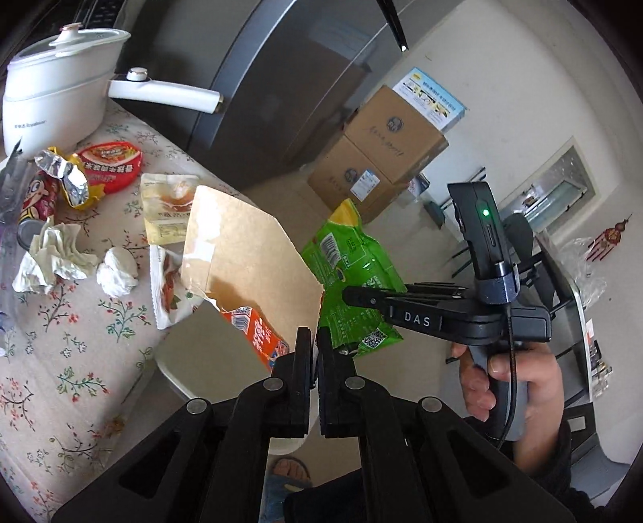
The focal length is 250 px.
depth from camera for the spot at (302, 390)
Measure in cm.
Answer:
7.6
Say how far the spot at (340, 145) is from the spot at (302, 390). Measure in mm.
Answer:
1096
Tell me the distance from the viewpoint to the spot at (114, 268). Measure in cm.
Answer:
16.8
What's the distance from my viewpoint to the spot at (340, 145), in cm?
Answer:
98.9
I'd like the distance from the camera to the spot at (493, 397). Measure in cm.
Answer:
12.8
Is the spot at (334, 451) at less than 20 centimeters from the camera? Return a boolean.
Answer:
False
